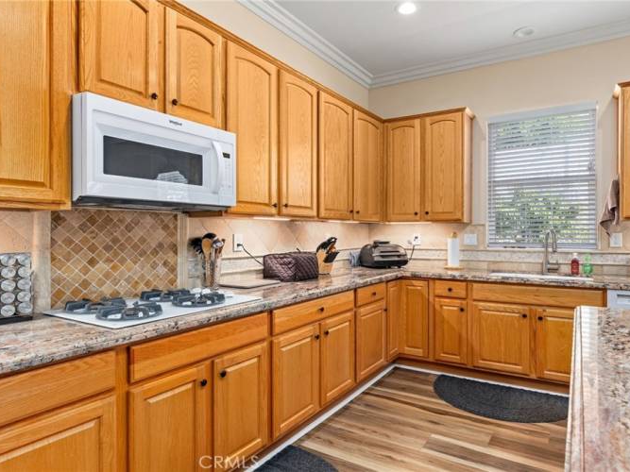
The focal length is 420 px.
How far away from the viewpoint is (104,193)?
5.66ft

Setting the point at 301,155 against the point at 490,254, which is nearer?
the point at 301,155

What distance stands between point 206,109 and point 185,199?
54 centimetres

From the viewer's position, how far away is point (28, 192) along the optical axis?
5.21ft

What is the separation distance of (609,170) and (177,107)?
339 cm

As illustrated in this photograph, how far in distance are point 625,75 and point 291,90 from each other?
276 cm

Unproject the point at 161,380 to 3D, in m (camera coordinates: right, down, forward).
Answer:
(-0.59, 0.56, 1.64)

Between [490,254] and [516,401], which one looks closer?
[516,401]

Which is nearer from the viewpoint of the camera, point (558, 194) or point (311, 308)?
point (311, 308)

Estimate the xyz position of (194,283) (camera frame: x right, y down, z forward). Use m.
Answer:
(-0.73, 0.29, 2.59)

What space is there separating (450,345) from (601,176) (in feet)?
6.32

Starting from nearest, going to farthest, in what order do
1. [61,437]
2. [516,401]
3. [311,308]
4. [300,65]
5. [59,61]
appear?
[61,437] < [59,61] < [311,308] < [516,401] < [300,65]

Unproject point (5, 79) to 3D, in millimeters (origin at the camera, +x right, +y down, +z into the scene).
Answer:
(-1081, -547, 1521)

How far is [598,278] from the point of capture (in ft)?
10.1

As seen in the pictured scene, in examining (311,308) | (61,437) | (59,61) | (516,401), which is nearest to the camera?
(61,437)

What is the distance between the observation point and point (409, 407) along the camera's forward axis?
2.88 metres

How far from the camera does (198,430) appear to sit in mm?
1786

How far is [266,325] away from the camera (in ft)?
7.02

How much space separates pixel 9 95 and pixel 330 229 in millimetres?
2732

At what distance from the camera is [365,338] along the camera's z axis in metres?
3.09

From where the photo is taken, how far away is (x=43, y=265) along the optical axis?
1.90 metres

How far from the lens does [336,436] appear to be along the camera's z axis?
249 centimetres

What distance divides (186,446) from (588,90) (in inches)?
155
